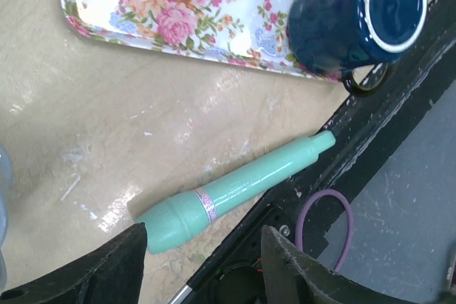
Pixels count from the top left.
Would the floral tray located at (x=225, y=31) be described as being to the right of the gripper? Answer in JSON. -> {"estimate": true}
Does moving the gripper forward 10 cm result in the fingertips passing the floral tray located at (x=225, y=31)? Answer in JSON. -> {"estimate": false}
